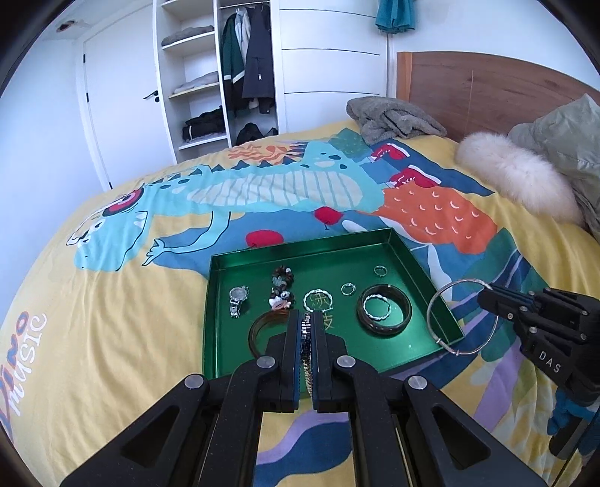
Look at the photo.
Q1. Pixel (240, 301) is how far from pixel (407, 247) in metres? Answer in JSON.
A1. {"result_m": 0.259}

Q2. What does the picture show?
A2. A green tray of jewellery sits on a bed while a second gripper on the right holds a silver-coloured bangle.

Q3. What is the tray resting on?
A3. It is on a bed with a colourful yellow cover.

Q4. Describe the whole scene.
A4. In a bedroom, a green tray holding a watch, bangles, rings and other jewellery lies on a bed with a brightly patterned yellow cover. A black gripper reaches in from the bottom, and another on the right holds a large silver-coloured hoop. Behind the bed are a white door and a white wardrobe with clothes on show.

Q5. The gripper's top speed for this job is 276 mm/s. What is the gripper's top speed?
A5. The top speed is 276 mm/s.

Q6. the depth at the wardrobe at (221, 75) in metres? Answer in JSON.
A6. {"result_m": 1.023}

